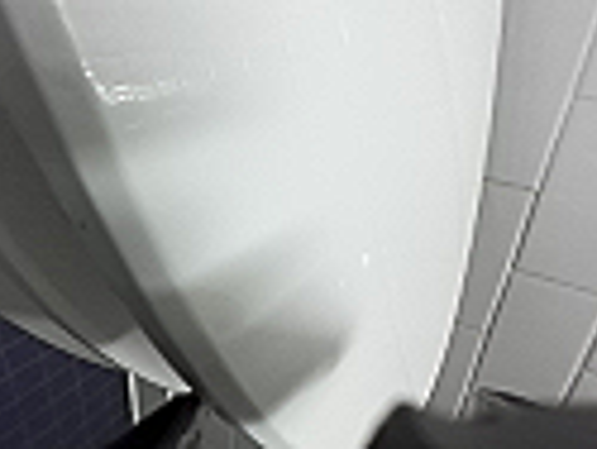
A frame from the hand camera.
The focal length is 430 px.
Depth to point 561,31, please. ~35.8 centimetres
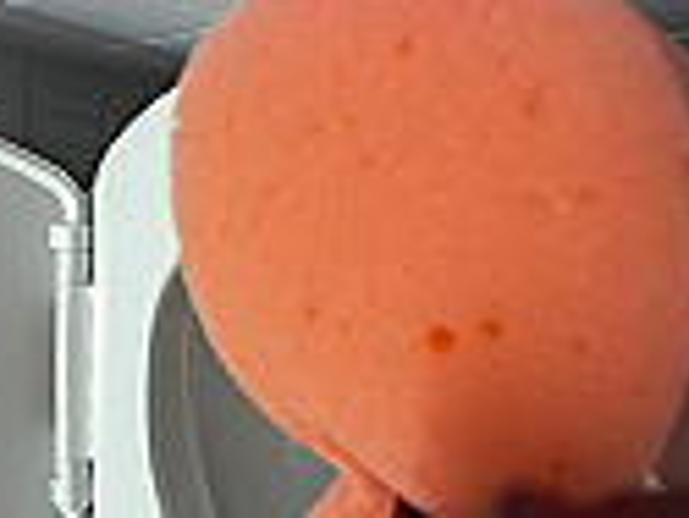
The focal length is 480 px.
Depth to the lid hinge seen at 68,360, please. ~35.0 centimetres
